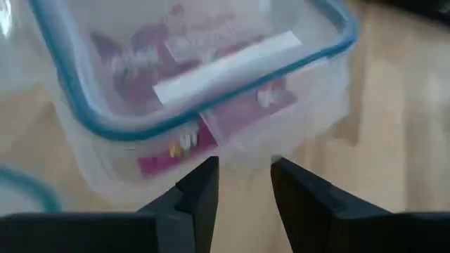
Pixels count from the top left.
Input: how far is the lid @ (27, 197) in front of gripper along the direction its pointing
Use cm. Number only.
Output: 2.2
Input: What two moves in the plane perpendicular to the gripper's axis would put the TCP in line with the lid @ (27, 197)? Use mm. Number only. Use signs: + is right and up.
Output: (-137, -34)
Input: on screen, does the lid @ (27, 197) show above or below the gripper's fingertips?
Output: below
